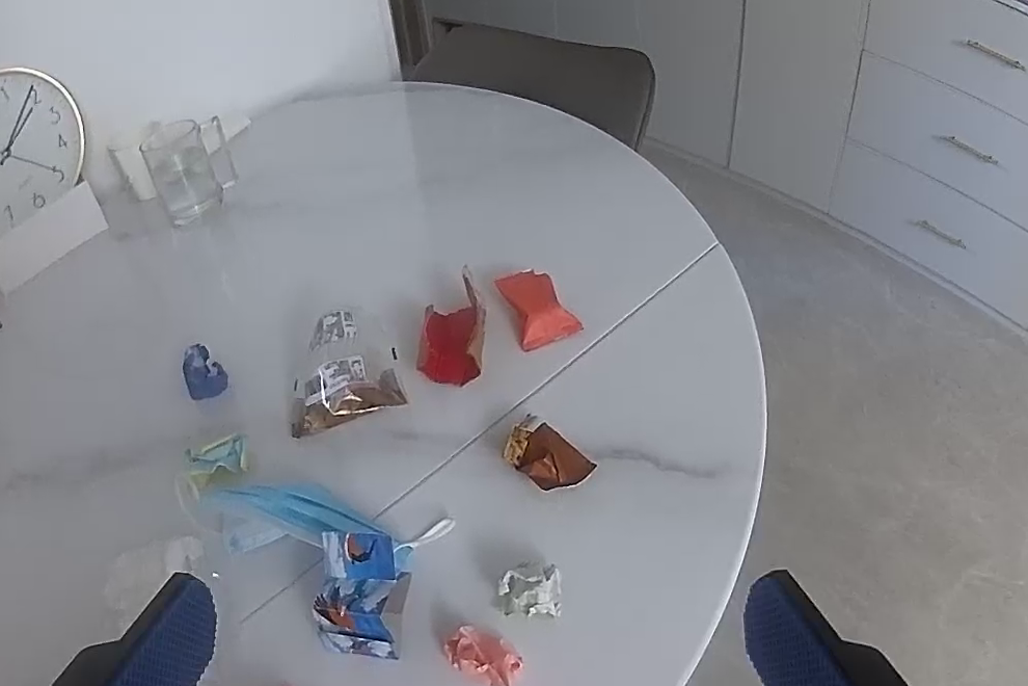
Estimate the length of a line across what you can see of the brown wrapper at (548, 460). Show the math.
Real span ≈ 6.1 cm
Edges: (511, 430), (577, 483)
Apparent span = √((577 − 511)² + (483 − 430)²) = 85 px
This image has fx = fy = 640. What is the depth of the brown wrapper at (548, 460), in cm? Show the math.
Distance from the camera = focal length × real span / apparent span = 640 × 6.1 / 85 = 45.9 cm
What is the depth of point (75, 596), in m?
0.42
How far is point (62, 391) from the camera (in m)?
0.57
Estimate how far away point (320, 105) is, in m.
0.97
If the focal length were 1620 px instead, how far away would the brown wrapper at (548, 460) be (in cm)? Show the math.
Distance from the camera = focal length × real span / apparent span = 1620 × 6.1 / 85 = 116.3 cm
